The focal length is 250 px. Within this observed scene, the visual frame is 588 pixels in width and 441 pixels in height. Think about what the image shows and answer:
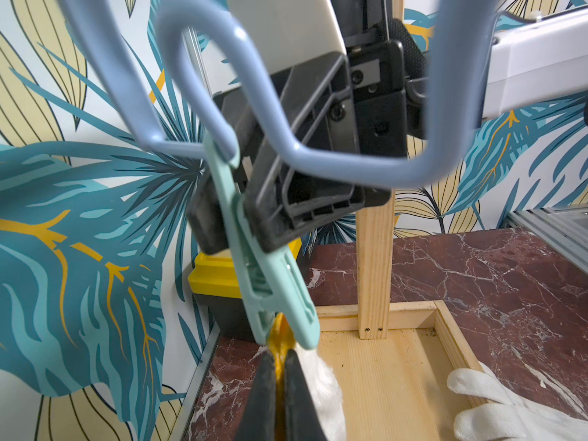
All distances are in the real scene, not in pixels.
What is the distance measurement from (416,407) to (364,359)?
0.086 meters

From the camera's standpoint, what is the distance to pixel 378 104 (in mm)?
126

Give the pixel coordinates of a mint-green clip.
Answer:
(271,282)

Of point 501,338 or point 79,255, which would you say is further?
point 501,338

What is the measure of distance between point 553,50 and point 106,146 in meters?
0.481

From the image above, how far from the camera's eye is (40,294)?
23.5cm

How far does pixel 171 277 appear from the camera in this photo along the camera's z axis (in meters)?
0.435

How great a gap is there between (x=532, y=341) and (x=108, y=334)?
62.4cm

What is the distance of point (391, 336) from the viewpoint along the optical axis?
1.455 ft

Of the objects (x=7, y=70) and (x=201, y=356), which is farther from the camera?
(x=201, y=356)

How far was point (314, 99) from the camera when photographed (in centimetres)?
8.8

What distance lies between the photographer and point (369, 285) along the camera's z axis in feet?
1.269

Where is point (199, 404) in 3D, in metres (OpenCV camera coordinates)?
(-0.158, 0.283, 0.398)

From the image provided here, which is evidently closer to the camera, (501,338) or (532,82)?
(532,82)

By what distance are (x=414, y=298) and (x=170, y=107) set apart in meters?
0.608

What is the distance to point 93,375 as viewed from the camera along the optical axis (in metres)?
0.279

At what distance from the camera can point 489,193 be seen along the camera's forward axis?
2.199 feet

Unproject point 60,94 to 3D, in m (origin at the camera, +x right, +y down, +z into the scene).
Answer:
(-0.279, -0.140, 0.276)
